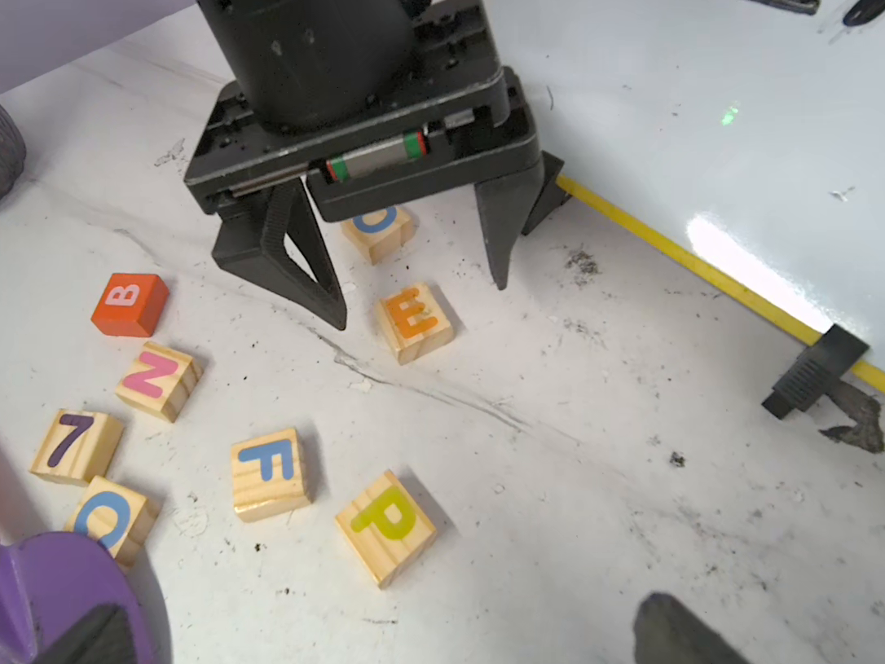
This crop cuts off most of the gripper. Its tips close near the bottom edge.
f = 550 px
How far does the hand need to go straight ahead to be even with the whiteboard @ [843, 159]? 0.153 metres
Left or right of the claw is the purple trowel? left
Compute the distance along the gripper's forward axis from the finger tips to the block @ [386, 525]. 0.095 metres
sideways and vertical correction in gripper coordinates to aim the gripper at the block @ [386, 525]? 0.004 metres to the right, then 0.076 metres down
